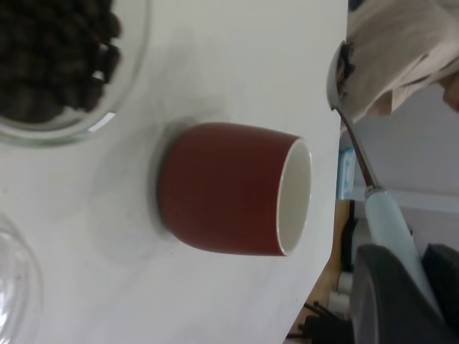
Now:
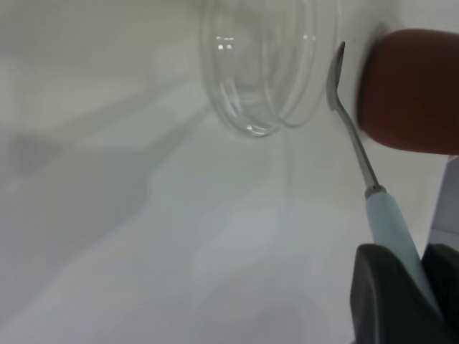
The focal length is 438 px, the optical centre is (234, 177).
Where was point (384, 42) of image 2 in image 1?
[172, 152]
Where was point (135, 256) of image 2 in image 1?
out of view
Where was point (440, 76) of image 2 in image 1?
[225, 197]
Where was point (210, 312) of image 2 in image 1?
out of view
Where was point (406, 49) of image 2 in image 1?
[190, 165]
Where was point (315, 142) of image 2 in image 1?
[101, 301]
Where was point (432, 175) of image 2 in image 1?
[318, 177]
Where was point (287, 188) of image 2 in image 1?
out of view
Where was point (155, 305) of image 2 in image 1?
out of view
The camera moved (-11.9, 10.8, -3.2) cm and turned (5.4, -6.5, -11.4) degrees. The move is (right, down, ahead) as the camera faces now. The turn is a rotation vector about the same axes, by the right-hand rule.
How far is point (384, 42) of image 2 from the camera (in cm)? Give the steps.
Same point in image 1: (172, 152)
Lens distortion: small
Without the rotation = (172, 152) rotated by (-5.4, 6.5, 11.4) degrees = (224, 186)
Parallax in x = 224 - 384 = -160 px
Pixels from centre = 224 - 234 = -10 px
Depth = (focal length × move right - pixels from centre × move ahead) / parallax = (438 × (-11.9) - (-10) × (-3.2)) / (-160) = (-5212.2 - 32) / (-160) = -5244.2 / (-160) = 32.8 cm
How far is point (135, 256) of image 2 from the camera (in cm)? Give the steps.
Same point in image 1: out of view, so can't triangulate
Depth by eye ≈ 17.7 cm
